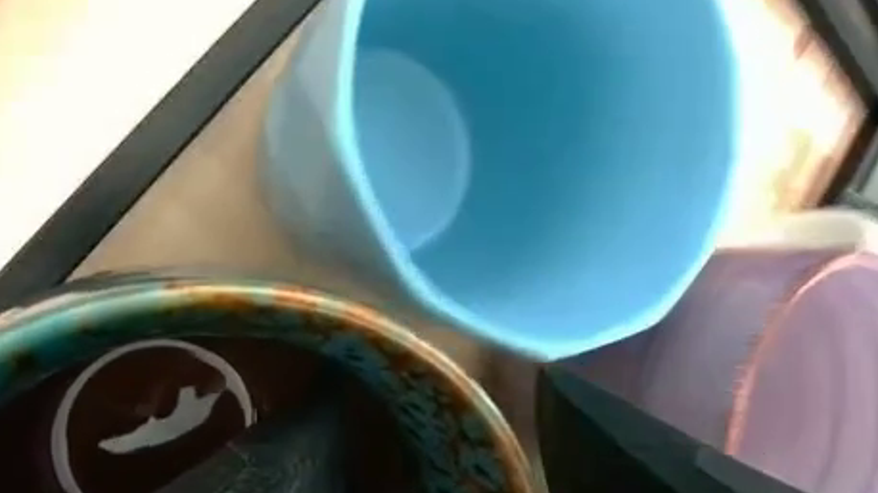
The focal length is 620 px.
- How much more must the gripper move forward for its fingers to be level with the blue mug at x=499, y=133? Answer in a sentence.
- Measured along the approach axis, the fingertips are short of the blue mug at x=499, y=133 by 94 millimetres.
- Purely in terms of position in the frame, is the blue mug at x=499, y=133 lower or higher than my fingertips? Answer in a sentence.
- In the frame, the blue mug at x=499, y=133 appears higher than the fingertips.
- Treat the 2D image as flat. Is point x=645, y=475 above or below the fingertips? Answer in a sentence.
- Point x=645, y=475 appears below the fingertips in the 2D image.
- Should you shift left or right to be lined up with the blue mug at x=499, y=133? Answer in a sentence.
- From the hand's current position, the blue mug at x=499, y=133 is to the right.
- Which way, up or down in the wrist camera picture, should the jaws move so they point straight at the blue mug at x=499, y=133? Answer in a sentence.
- Per the wrist feed, pointing the jaws at the blue mug at x=499, y=133 needs a move up.
